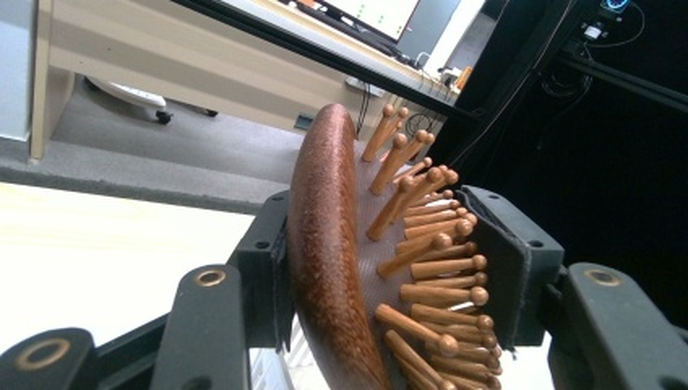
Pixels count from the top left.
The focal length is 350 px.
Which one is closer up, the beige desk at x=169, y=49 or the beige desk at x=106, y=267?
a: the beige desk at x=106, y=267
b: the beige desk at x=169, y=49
a
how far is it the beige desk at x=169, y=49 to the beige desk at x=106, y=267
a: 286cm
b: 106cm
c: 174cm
b
